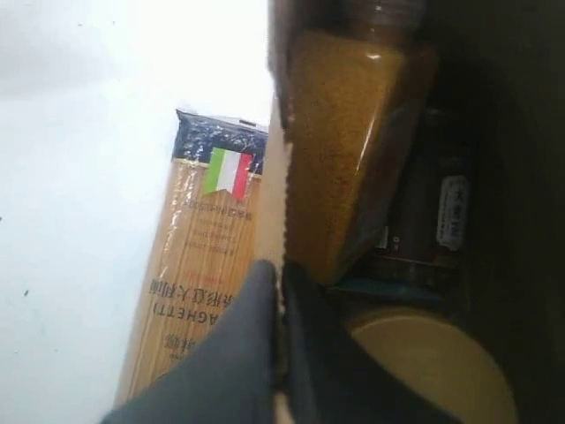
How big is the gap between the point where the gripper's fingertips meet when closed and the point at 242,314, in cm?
2.9

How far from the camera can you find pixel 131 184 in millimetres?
352

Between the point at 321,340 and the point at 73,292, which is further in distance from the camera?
the point at 73,292

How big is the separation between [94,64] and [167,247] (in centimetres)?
16.6

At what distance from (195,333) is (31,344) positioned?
130mm

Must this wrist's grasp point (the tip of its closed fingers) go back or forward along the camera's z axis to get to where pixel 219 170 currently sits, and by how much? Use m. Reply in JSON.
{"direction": "forward", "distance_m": 0.208}

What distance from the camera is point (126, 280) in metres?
0.34

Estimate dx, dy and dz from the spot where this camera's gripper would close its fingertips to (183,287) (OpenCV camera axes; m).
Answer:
(-0.073, 0.038, 0.203)

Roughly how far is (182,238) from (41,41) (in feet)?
0.66

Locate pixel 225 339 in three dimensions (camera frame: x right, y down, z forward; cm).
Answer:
(-1.1, 2.8, 8.3)

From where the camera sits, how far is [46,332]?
336mm

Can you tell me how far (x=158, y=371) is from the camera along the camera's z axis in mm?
310

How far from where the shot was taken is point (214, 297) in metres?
0.32

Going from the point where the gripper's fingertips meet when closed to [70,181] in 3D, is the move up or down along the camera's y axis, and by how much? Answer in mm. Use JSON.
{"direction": "up", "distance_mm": 41}

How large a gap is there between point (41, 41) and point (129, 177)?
0.14 meters

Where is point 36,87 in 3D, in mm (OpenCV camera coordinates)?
(-198, -86, 356)

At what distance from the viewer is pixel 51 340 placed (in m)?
0.34

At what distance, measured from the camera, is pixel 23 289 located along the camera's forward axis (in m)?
0.34

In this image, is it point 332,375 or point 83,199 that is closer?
point 332,375

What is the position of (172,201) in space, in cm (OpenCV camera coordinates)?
(-8.3, 0.7, 32.9)

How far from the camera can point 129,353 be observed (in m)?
0.33

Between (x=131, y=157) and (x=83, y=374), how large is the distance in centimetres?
17.0

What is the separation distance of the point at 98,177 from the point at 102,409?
0.584 feet

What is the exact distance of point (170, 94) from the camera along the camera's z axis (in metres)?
0.36
